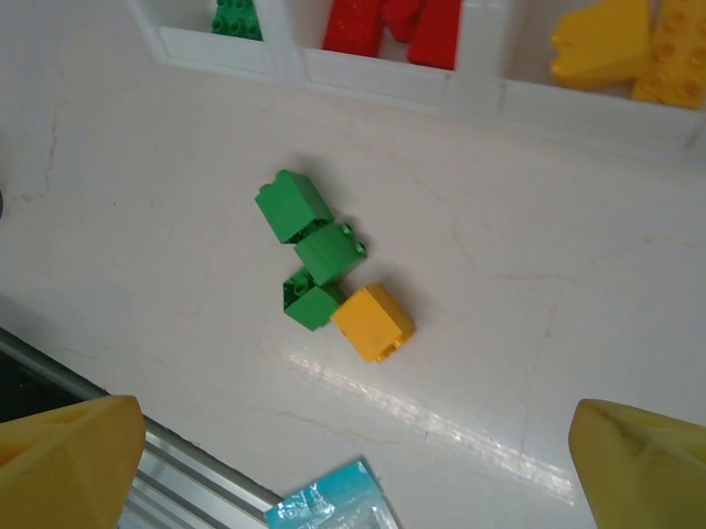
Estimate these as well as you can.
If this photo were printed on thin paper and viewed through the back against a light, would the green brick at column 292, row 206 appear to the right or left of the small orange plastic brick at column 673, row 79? Right
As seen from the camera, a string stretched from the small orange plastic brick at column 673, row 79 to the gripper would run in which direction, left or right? Left
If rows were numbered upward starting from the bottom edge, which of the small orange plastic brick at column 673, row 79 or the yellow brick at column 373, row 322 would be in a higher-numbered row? The small orange plastic brick
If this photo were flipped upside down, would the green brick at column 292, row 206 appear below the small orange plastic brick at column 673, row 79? No
